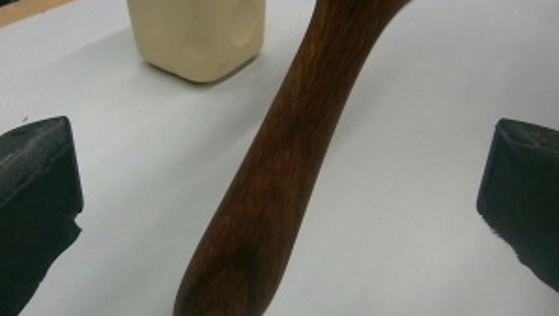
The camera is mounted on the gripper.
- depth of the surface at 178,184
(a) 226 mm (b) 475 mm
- a
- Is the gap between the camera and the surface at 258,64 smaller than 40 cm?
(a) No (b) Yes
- b
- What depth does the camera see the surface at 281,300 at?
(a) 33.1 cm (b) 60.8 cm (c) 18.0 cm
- c
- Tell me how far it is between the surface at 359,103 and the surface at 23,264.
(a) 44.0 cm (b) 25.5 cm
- b
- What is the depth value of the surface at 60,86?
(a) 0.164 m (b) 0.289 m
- b
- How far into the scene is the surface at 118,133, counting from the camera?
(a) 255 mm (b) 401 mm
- a
